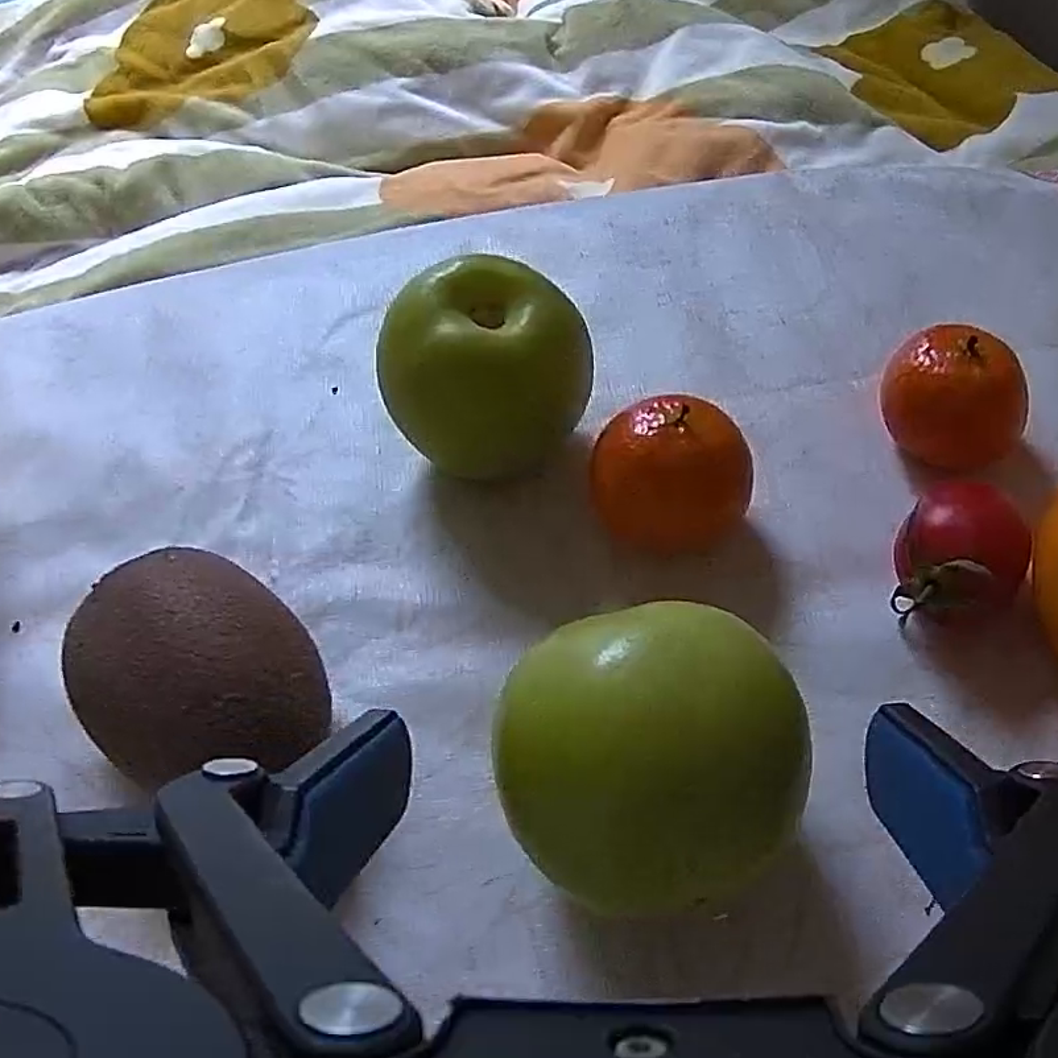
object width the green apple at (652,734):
4 cm.
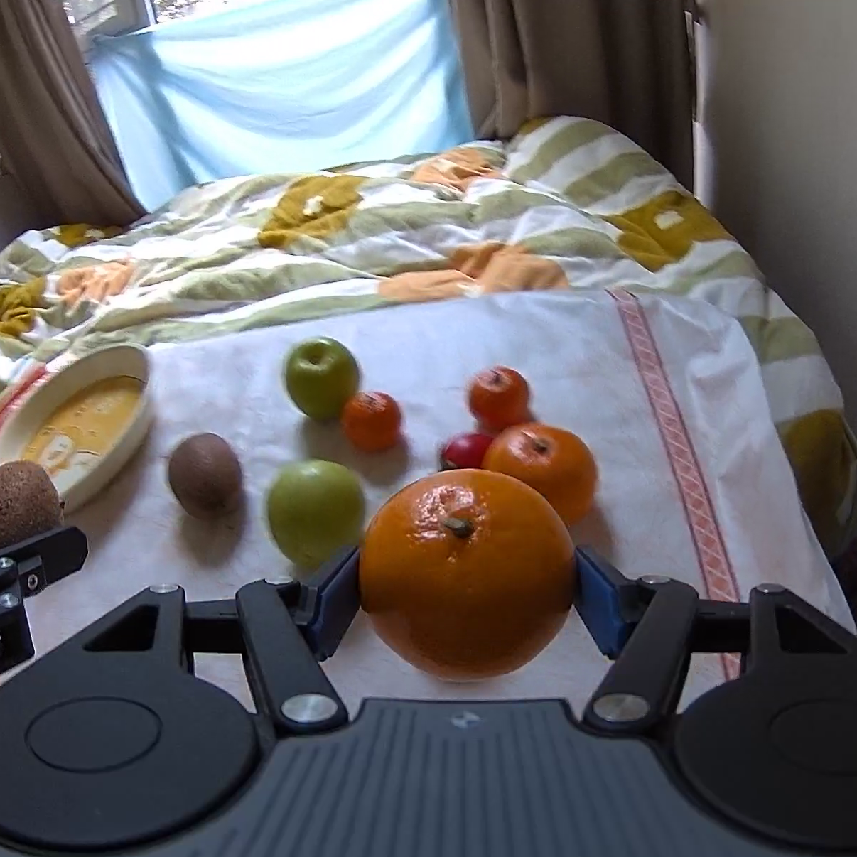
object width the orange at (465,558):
5 cm.
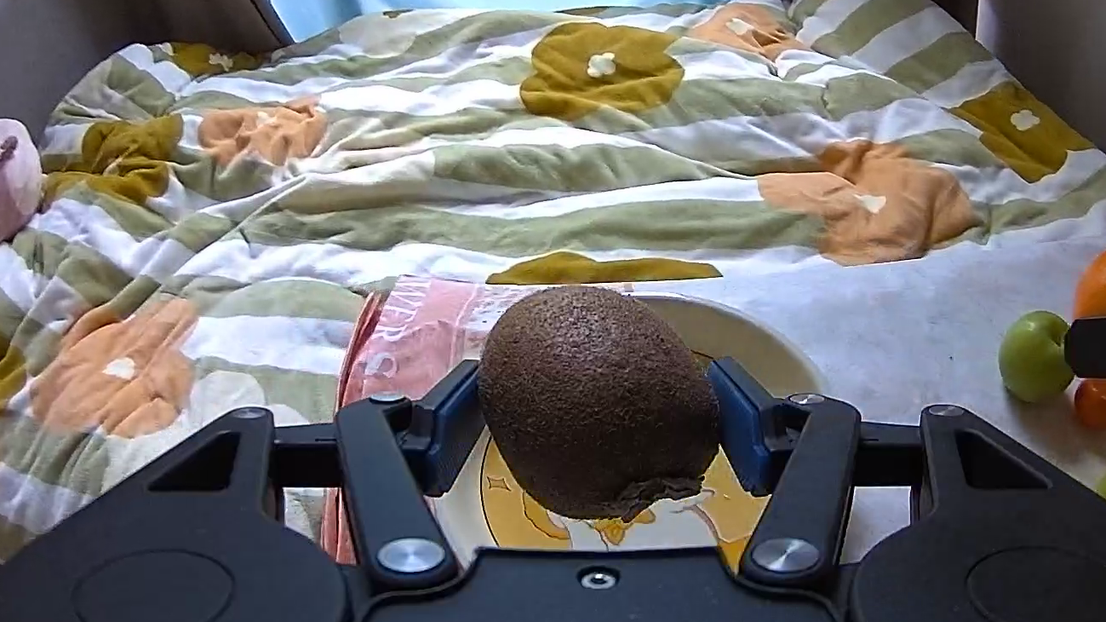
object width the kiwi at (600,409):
4 cm.
